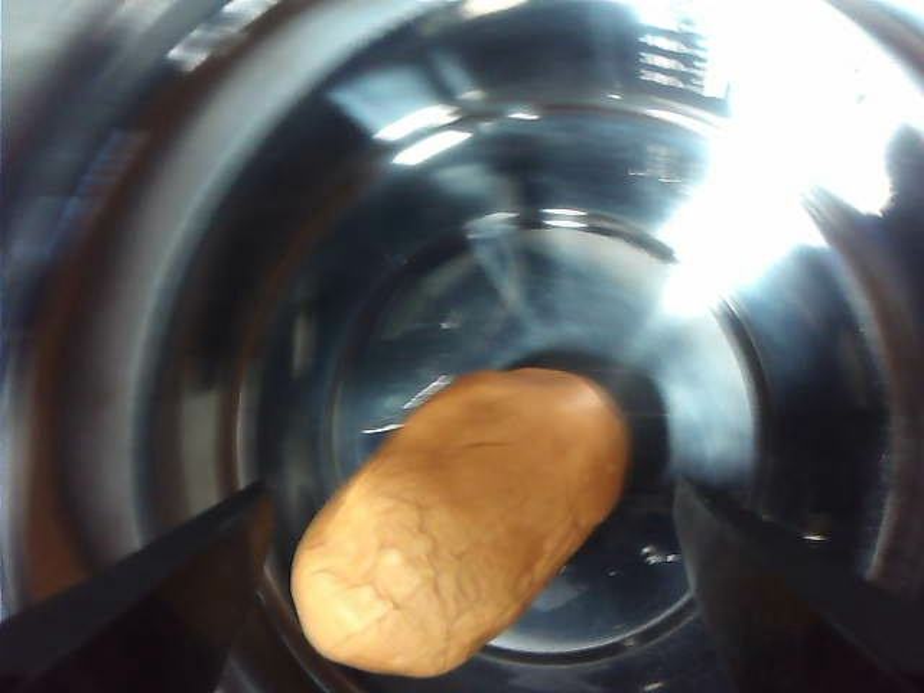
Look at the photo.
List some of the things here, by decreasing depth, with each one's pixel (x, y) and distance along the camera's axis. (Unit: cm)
1. shiny metal pot: [247, 238], 18.2 cm
2. brown bread roll: [462, 516], 13.4 cm

